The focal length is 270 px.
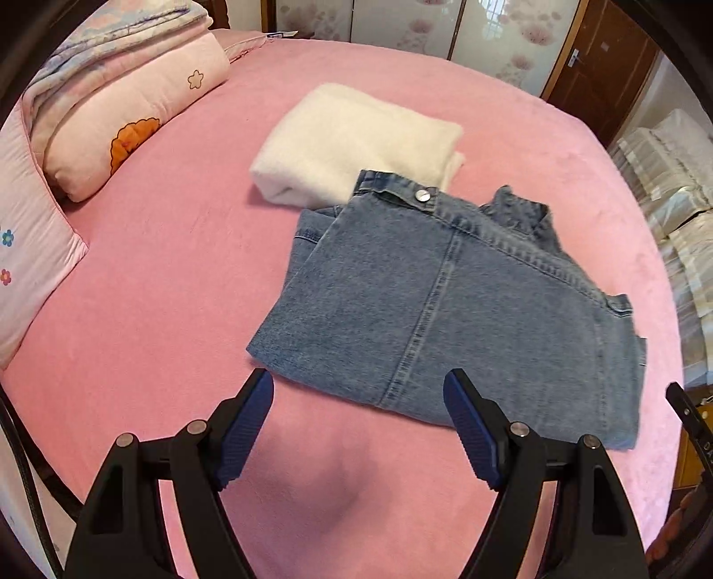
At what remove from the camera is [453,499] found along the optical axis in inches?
8.10

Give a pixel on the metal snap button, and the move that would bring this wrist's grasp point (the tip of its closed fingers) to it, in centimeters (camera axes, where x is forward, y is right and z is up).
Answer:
[423,195], offset (18.6, 8.4, 16.7)

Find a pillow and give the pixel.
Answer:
[125,120]

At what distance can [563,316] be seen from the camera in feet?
1.00

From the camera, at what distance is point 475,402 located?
0.286 ft

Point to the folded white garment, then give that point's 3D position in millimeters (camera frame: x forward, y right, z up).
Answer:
(356,138), at (342, 2, 234)

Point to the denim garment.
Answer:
(445, 311)

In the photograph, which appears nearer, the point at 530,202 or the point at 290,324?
the point at 290,324

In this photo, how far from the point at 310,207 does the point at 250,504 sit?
35.4 cm

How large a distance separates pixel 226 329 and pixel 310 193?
0.20 meters

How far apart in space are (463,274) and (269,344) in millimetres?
228

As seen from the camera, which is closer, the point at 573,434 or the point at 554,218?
the point at 573,434

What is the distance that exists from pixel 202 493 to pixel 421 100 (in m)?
0.80

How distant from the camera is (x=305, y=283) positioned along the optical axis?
28.5cm

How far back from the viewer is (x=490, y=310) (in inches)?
11.63

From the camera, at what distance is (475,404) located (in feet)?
0.28

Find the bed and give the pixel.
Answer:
(178, 249)

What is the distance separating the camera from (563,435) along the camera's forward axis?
23.5 cm

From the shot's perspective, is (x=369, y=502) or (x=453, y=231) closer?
(x=369, y=502)

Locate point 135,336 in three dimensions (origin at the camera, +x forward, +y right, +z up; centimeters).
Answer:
(24.7, -26.1, -4.1)

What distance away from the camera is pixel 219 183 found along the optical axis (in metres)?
0.36

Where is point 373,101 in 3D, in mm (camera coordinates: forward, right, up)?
(399, 32, 363)
